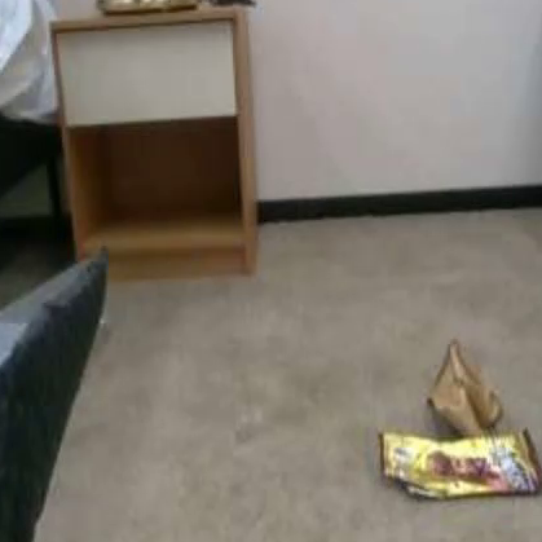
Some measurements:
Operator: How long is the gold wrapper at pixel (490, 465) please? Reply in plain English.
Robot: It's 20.5 centimetres long.
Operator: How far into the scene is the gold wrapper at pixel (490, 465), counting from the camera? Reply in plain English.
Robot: Looks like 84.1 centimetres.
